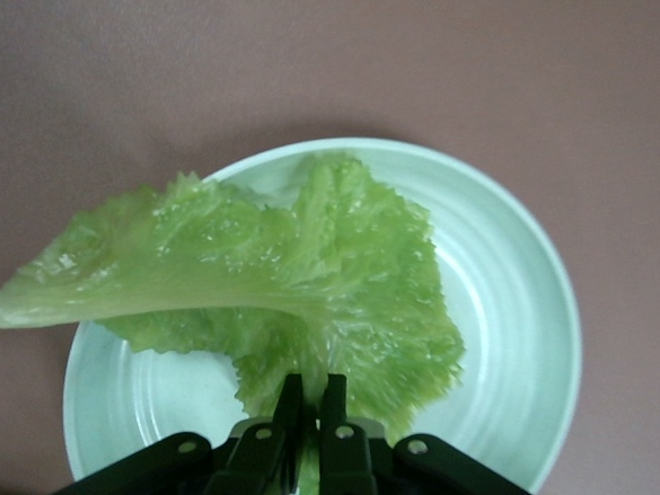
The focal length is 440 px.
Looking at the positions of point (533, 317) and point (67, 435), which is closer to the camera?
point (67, 435)

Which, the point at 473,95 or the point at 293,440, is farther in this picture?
the point at 473,95

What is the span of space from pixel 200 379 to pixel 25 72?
0.12 metres

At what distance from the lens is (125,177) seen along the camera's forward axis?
159 mm

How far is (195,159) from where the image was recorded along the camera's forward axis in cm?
16.3

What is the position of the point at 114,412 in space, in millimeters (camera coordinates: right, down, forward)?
(-79, 60, 161)

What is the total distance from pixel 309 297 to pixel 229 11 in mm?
104

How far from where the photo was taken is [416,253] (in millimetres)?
159

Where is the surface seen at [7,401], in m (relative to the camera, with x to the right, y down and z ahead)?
(-0.122, 0.058, 0.166)

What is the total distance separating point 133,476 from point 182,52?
5.24 inches

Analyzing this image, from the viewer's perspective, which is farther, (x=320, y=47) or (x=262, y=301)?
(x=320, y=47)

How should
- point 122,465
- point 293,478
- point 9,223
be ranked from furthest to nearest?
point 9,223
point 293,478
point 122,465

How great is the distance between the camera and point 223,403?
0.18 metres

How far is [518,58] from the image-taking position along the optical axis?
0.18 meters

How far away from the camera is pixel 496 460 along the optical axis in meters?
0.19

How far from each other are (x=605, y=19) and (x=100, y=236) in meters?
0.21

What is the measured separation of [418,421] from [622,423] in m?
0.13

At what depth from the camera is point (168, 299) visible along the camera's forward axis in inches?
5.17

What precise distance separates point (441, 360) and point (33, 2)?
0.606 feet

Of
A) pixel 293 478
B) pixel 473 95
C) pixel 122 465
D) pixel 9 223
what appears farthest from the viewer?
pixel 473 95

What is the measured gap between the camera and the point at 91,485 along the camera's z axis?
0.317 ft

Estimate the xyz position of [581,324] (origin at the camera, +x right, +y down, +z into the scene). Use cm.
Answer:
(12.3, 3.8, 20.9)

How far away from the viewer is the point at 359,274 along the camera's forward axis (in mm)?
152
